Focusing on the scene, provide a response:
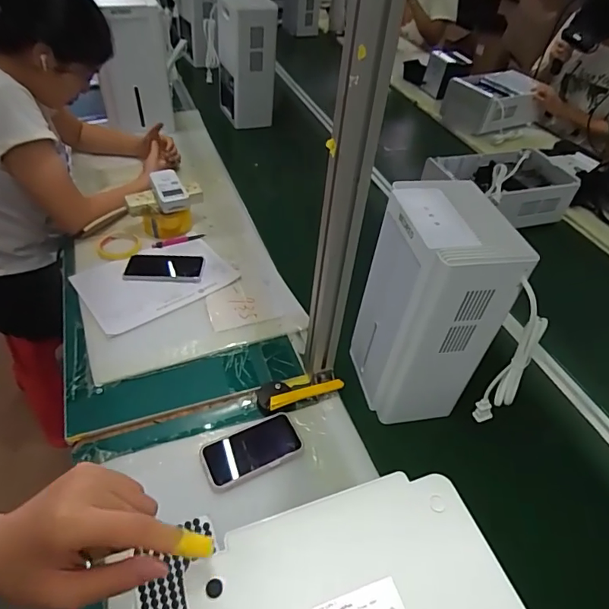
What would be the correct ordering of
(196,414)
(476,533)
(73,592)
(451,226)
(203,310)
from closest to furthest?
(73,592), (476,533), (451,226), (196,414), (203,310)

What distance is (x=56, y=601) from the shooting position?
26.0 cm

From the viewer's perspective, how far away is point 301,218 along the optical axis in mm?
1307

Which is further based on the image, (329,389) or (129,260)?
(129,260)

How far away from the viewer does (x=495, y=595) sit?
28.7 centimetres

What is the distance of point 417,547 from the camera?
30.6 centimetres

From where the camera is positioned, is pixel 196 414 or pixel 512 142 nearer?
pixel 196 414

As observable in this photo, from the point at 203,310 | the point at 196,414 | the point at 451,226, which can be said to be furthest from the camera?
the point at 203,310

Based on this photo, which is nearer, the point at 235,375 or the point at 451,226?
the point at 451,226

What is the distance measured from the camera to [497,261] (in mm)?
554

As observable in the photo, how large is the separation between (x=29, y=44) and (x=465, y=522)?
1167mm

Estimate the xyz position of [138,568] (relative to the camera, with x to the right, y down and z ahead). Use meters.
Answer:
(-0.097, 0.154, 0.268)

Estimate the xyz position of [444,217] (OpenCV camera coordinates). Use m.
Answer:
(0.184, -0.114, 0.603)

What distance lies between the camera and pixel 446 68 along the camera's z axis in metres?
1.810

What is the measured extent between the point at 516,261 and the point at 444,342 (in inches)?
6.01

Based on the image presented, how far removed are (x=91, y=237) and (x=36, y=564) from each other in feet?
2.999

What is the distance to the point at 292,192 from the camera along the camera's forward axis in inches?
51.83

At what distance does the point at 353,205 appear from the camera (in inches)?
22.85

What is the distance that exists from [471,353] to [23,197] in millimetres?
969

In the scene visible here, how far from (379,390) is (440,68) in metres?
1.596

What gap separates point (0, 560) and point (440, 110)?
5.975 ft

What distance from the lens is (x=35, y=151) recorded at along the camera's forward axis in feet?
3.087

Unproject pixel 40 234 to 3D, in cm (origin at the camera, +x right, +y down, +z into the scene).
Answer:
(-64.8, -17.3, 113.0)
